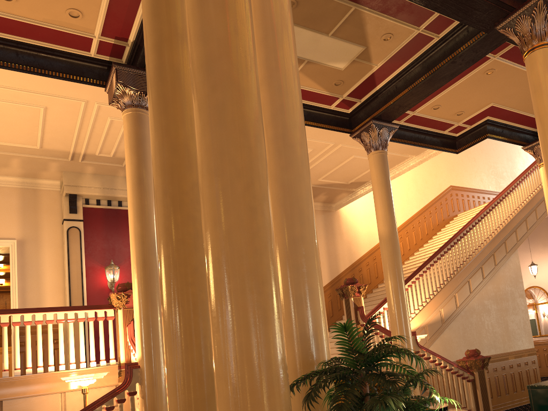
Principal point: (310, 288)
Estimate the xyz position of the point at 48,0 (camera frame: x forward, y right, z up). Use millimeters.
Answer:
(5245, -2995, 3242)

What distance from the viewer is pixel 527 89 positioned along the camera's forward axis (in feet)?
27.9

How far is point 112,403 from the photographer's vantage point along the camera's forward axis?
5.48 m

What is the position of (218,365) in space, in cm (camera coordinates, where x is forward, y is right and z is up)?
(213, -42, -35)

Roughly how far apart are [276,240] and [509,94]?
24.0 feet

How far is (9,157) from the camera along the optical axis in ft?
29.3

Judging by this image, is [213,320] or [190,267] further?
[190,267]

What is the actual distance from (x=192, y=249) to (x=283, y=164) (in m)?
0.99

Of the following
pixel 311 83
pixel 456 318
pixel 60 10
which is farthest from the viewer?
pixel 456 318

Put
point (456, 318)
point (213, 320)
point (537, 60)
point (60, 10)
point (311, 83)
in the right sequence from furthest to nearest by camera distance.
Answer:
point (456, 318)
point (311, 83)
point (537, 60)
point (60, 10)
point (213, 320)

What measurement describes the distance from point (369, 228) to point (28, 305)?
9632 mm

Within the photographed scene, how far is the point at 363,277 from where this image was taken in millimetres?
14421

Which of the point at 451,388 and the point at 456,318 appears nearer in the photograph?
the point at 451,388

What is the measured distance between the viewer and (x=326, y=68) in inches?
282

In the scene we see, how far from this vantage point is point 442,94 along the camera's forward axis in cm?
828

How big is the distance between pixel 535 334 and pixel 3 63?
17.5 meters

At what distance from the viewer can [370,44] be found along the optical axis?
6.69 meters

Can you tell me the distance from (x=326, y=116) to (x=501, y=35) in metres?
3.12

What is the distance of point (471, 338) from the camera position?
36.0 feet

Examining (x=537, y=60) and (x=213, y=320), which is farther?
(x=537, y=60)

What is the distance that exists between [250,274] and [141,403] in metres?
4.21

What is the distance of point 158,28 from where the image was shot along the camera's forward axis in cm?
306

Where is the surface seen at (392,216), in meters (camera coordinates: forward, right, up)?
(8.31, 1.44, 1.28)
